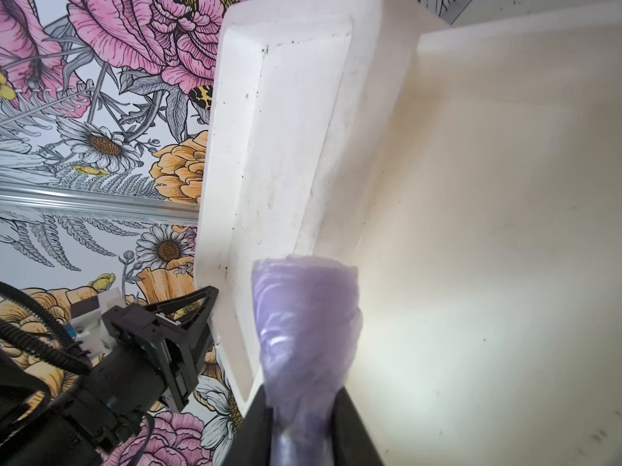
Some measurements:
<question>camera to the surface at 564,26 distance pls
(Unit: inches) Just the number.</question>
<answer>3.2</answer>
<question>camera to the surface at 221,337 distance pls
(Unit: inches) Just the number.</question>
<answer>10.0</answer>
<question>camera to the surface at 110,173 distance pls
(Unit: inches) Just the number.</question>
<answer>20.5</answer>
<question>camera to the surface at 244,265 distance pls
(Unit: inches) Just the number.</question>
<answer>10.3</answer>
